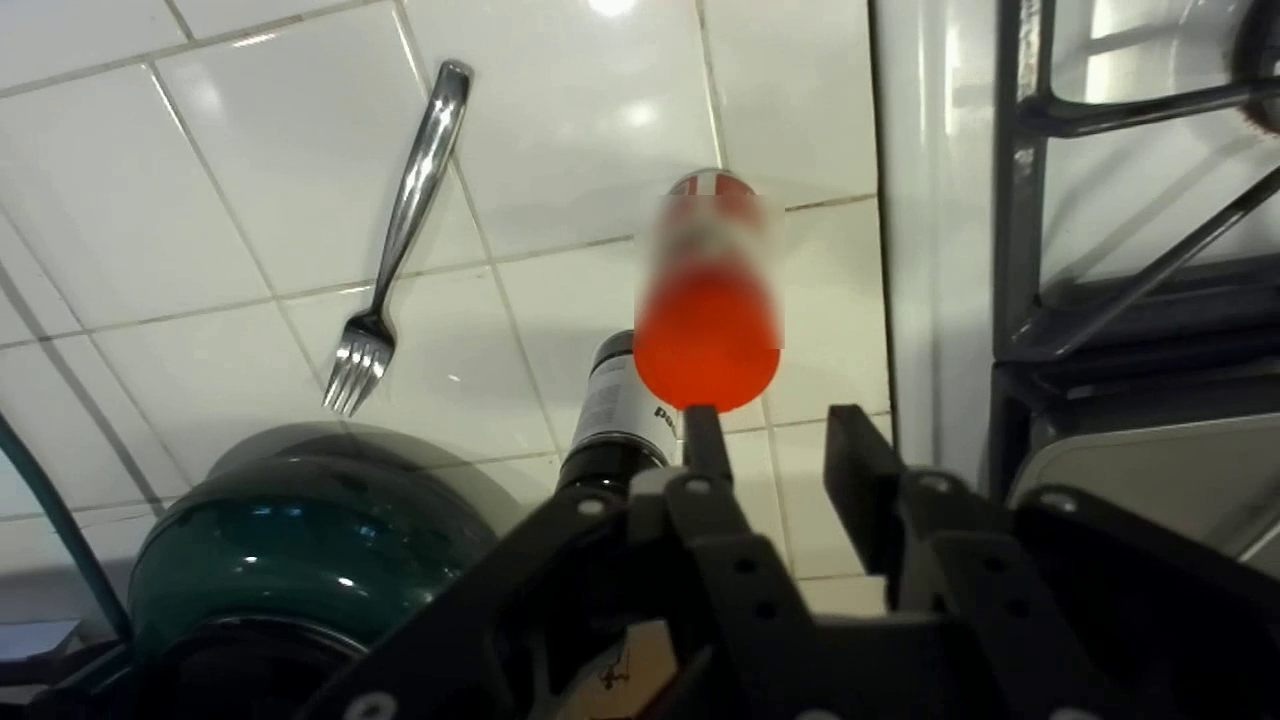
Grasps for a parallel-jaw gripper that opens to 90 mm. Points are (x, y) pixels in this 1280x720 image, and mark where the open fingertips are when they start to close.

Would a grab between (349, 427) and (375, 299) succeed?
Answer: No

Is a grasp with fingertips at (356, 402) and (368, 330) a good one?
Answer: No

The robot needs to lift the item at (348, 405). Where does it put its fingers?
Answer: [[318, 348], [405, 386]]

